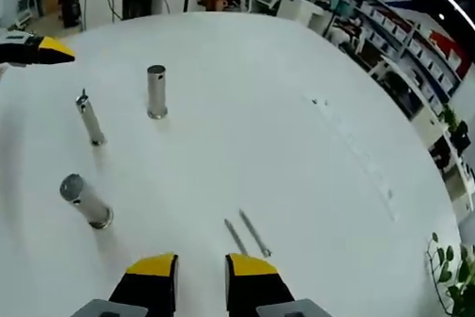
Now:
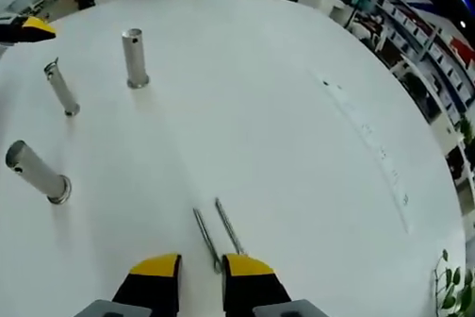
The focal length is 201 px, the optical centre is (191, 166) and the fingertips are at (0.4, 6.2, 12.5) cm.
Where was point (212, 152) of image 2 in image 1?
[230, 173]
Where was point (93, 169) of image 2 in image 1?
[131, 195]
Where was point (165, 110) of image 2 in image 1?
[186, 139]
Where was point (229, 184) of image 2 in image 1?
[247, 198]
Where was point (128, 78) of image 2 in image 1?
[149, 109]
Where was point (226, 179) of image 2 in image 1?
[243, 194]
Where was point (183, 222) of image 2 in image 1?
[217, 233]
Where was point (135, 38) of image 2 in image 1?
[160, 75]
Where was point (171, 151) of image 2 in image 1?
[197, 175]
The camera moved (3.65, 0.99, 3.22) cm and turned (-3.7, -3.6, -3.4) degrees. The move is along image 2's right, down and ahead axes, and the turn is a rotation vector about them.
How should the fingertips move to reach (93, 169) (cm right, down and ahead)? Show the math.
Same point in image 1: (131, 195)
Lens distortion: too large to triangulate
Depth ~ 15.6 cm
Right of the camera ~ -8.3 cm
Down from the camera ~ 0.2 cm
Offset = (right, down, depth) - fingertips = (-8.3, 0.2, 15.6) - (0.4, 6.2, 12.5) = (-8.7, -6.0, 3.1) cm
Is that point where the fingertips would close? no
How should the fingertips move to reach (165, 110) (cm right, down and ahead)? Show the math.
Same point in image 1: (186, 139)
Lens distortion: small
With the camera's turn undone = (186, 139) rotated by (3.7, 3.6, 3.4) degrees = (201, 126)
Shift in x = 201 - 165 = 36 px
Pixels from centre = 201 - 191 = 10 px
Depth = (focal length * move right - pixels from centre * move ahead) / shift = (201 * 3.65 - 10 * 3.22) / 36 = (733.65 - 32.2) / 36 = 701.45 / 36 = 19.5 cm
Right of the camera ~ -2.6 cm
Down from the camera ~ -5.6 cm
Offset = (right, down, depth) - fingertips = (-2.6, -5.6, 19.5) - (0.4, 6.2, 12.5) = (-3.0, -11.8, 7.0) cm
Is that point where the fingertips would close? no
